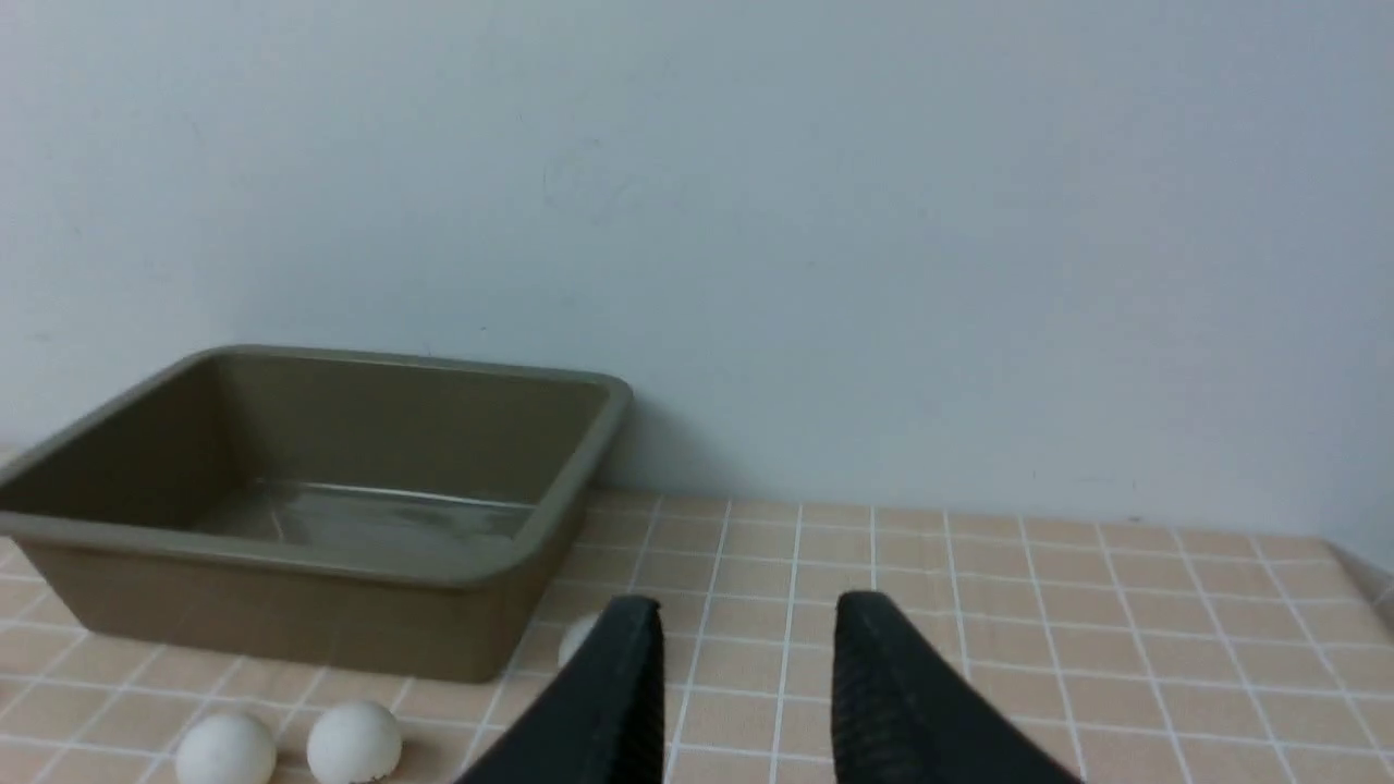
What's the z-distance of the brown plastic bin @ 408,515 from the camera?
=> It's about 0.647m away.
